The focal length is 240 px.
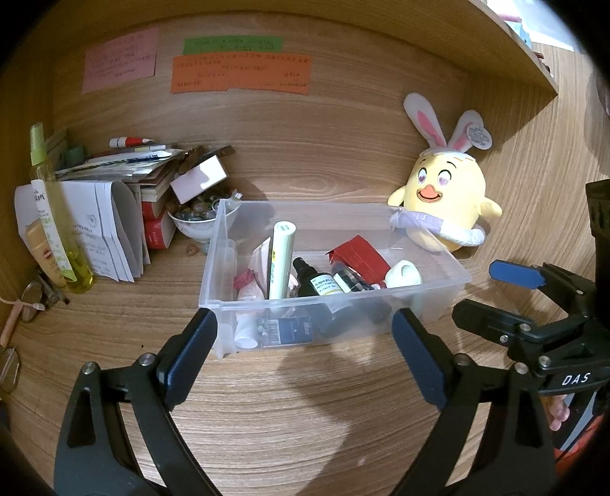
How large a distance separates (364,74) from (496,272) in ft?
1.100

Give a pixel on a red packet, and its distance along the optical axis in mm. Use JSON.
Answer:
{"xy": [360, 256], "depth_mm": 293}

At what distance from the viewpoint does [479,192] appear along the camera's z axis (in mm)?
283

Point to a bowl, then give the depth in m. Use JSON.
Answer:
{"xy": [193, 225], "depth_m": 0.270}

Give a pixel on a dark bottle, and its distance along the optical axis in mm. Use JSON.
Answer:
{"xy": [318, 281], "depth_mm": 221}

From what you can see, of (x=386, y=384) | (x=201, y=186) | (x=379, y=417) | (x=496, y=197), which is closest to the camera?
(x=379, y=417)

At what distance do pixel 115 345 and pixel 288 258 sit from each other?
20.2 centimetres

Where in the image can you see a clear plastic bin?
(439, 298)

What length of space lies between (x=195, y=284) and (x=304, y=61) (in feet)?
1.128

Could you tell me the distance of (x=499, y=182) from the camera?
29.2cm

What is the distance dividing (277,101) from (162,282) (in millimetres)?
296

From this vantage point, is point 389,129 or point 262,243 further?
point 389,129

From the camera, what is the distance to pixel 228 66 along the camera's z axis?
9.81 inches

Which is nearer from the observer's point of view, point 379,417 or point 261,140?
point 379,417

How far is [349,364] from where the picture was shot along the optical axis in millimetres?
198

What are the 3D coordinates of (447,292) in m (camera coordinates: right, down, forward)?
(0.145, 0.047, 0.204)

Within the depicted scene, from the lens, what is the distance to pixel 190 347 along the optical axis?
77 mm

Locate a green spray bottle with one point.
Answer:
(57, 214)

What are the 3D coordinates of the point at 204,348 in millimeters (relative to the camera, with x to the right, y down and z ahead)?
(-44, 44, 89)

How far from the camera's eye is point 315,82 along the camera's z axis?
29.0cm

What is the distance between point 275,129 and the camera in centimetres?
32.4

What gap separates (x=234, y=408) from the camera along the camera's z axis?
0.150 m

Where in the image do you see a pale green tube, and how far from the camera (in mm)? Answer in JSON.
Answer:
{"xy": [281, 260], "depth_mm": 176}
